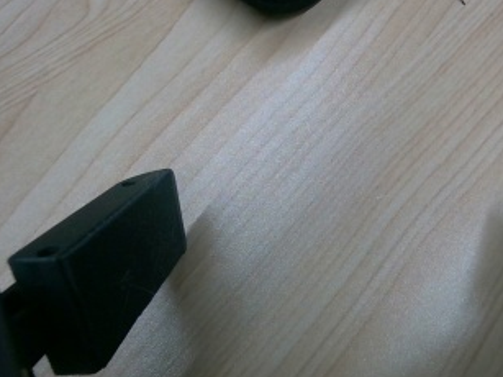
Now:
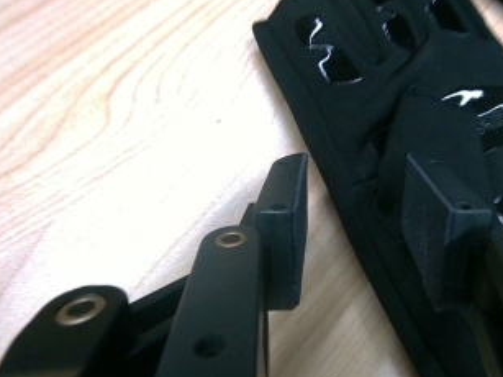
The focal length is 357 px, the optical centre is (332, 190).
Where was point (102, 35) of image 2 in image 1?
out of view
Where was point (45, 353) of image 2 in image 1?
on the gripper
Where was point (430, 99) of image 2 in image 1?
out of view
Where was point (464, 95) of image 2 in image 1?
out of view
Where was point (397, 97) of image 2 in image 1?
out of view
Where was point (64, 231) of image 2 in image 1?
[48, 99]
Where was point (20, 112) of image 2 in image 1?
[10, 11]
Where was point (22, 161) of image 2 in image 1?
[11, 48]
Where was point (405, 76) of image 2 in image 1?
out of view
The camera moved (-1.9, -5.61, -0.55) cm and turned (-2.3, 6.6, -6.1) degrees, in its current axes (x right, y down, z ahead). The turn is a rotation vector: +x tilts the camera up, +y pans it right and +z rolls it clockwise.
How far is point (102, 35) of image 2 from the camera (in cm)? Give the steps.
Same point in image 1: out of view, so can't triangulate
Estimated depth ≈ 13.1 cm
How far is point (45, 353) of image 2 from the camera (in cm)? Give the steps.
Same point in image 1: it moves with the camera, so can't triangulate
Estimated depth ≈ 4.8 cm
